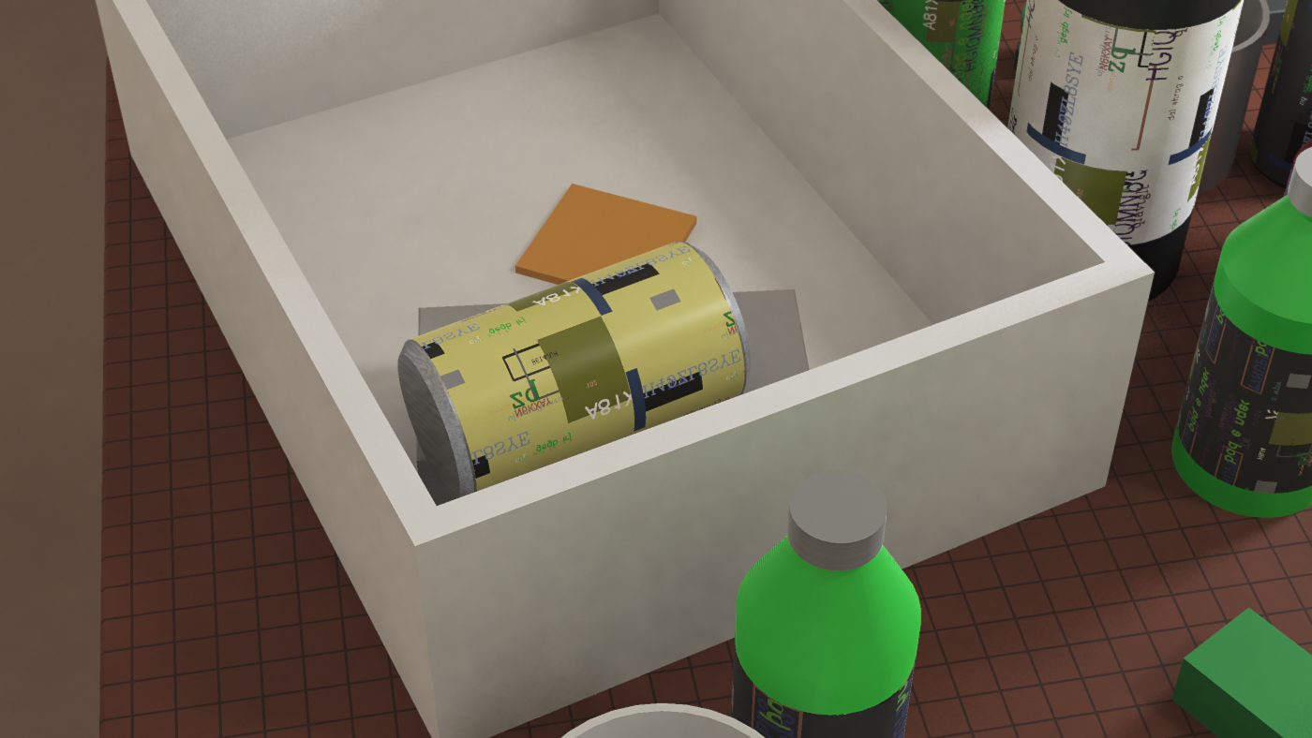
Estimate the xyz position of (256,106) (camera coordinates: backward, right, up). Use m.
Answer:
(-1.011, -0.198, 0.130)

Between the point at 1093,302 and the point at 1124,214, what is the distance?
0.455 feet

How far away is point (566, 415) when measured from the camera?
74.8 cm

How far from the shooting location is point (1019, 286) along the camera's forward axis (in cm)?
83.8

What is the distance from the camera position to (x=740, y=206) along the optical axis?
3.210 feet

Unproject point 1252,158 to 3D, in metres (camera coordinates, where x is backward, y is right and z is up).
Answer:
(-1.000, 0.293, 0.103)

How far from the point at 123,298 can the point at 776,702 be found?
423 millimetres

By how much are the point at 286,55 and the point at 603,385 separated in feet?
1.105

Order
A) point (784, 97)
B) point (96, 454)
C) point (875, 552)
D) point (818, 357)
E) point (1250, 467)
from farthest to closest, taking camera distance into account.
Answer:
point (96, 454) → point (784, 97) → point (818, 357) → point (1250, 467) → point (875, 552)

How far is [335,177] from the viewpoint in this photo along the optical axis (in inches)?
39.14

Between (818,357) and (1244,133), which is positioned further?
(1244,133)

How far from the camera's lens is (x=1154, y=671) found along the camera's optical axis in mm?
785

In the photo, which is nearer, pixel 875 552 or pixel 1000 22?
pixel 875 552

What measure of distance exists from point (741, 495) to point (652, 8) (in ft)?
1.395

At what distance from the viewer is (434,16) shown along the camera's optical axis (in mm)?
1026

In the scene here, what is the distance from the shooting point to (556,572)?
0.717 metres

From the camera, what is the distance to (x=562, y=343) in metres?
0.749
